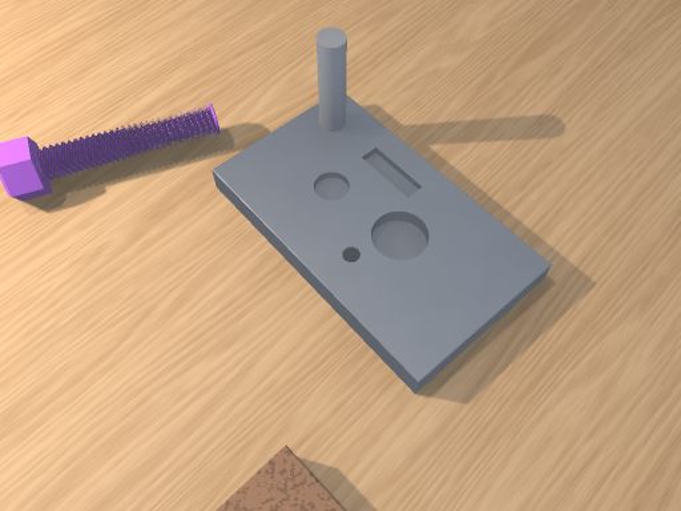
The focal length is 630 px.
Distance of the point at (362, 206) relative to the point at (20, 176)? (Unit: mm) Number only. 191
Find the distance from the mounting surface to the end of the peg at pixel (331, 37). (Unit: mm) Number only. 63
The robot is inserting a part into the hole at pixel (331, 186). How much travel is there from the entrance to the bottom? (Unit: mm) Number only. 5
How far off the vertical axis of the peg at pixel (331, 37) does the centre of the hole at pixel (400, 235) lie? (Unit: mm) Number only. 90
